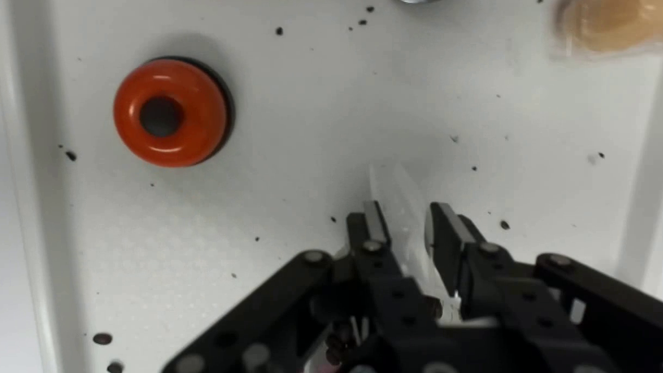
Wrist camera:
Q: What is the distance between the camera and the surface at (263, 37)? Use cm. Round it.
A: 26 cm
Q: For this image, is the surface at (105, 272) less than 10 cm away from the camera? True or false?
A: False
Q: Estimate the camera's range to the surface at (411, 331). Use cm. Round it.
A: 9 cm
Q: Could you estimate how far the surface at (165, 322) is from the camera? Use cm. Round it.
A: 29 cm
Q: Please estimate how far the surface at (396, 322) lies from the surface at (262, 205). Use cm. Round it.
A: 20 cm
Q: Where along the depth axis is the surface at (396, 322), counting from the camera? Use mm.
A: 89 mm
